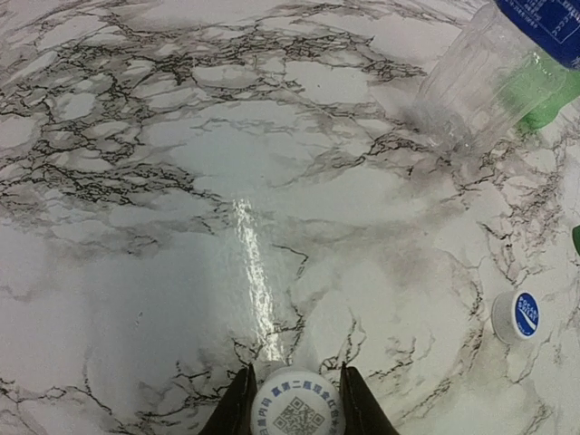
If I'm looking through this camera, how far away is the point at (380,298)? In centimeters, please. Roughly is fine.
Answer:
~13 centimeters.
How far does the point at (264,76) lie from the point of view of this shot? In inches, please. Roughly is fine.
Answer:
~7 inches.
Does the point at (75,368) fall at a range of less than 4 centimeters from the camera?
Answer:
Nope.
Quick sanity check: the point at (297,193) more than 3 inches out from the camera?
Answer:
Yep.
